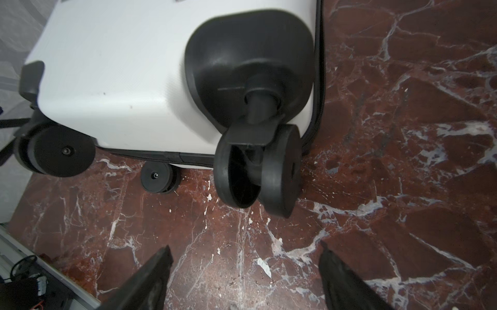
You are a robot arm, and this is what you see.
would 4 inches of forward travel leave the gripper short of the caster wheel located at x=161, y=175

Yes

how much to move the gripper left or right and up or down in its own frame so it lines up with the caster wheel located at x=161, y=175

Left by 5.3 inches, down by 3.0 inches

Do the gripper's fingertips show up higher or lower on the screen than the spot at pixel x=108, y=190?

Lower

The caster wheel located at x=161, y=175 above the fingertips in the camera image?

Yes

